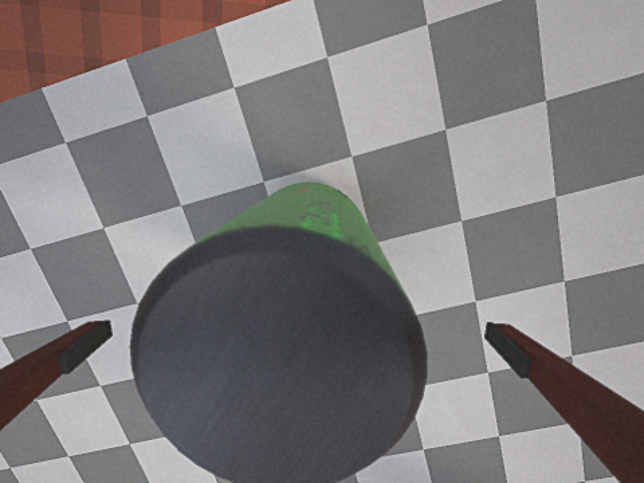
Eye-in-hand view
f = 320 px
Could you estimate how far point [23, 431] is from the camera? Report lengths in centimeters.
22.7 cm, roughly.
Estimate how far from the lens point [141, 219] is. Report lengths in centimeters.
It's roughly 18.5 cm from the lens.
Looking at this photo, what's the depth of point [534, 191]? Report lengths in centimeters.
17.6 cm.
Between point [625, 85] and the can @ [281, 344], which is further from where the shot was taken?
Probably point [625, 85].
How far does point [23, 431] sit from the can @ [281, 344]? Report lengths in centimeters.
I get 28.6 cm.
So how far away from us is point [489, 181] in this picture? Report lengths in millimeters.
Somewhere near 175 mm.
